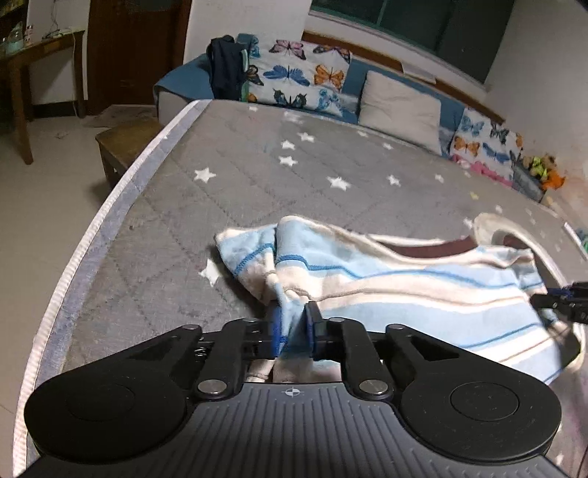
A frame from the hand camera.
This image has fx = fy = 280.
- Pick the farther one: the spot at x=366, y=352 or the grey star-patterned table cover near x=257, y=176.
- The grey star-patterned table cover near x=257, y=176 is farther.
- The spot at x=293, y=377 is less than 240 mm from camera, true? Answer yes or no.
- Yes.
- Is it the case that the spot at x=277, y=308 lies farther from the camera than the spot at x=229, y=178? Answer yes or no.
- No.
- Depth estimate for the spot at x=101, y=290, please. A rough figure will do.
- Roughly 160 mm.
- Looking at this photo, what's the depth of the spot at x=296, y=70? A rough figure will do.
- I'd say 1370 mm.
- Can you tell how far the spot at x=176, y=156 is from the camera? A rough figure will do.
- Around 293 mm.
